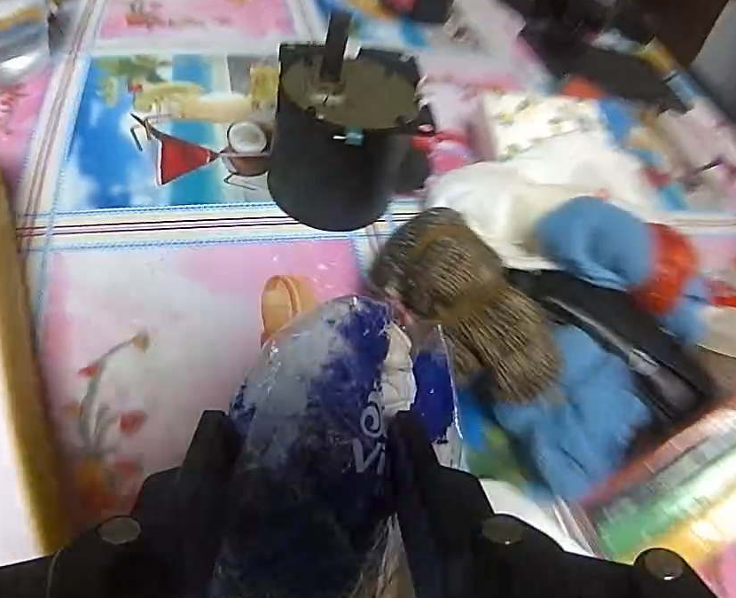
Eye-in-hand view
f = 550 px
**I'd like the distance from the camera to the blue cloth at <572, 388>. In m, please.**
0.177 metres.

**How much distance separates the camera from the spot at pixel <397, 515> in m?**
0.102 metres.

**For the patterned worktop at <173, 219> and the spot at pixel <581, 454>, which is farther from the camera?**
The patterned worktop at <173, 219>.

